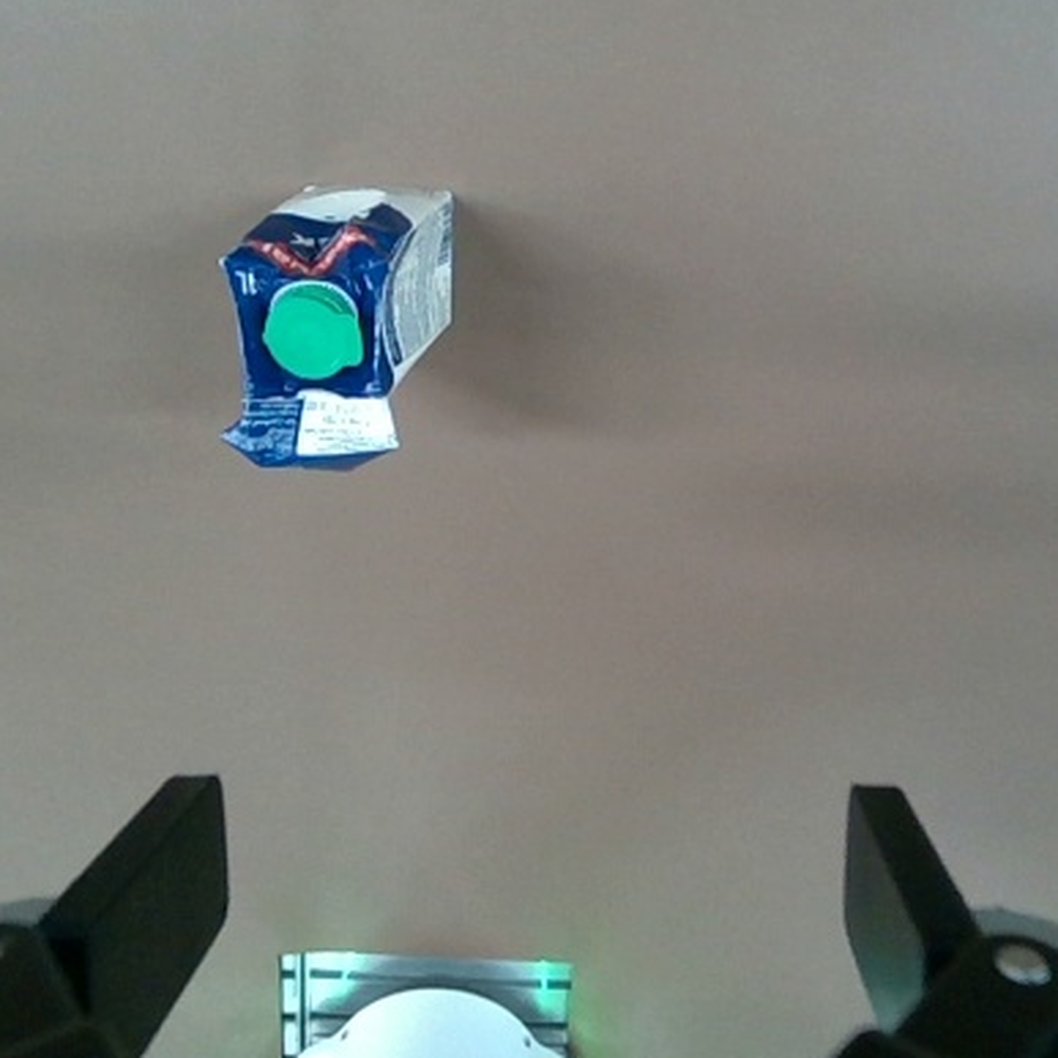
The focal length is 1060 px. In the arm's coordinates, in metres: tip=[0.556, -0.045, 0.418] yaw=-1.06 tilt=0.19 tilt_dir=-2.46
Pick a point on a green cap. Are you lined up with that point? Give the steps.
Green cap: pixel (315, 323)
Where the gripper would land: (561, 300)
Offset right in the image ~ -0.085 m
Offset up in the image ~ 0.028 m, after correcting for the viewing angle (in raw pixels, the point is below the landing spot)
Image right, in the arm's axes = (cos(yaw), sin(yaw)) = (cos(-1.06), sin(-1.06)) = (0.489, -0.872)
Image up, in the arm's axes = (-sin(yaw), cos(yaw)) = (0.872, 0.489)
Move = offset right * image right + offset up * image up = -0.085 * (0.489, -0.872) + 0.028 * (0.872, 0.489) = (-0.017, 0.088) m
Target = tip + move = (0.556, -0.045) + (-0.017, 0.088) = (0.539, 0.043) m
Distance to move = sqrt((-0.017)**2 + 0.088**2) = 0.090 m
Lined up (within 0.02 m)? 0.090 >= 0.02, so no
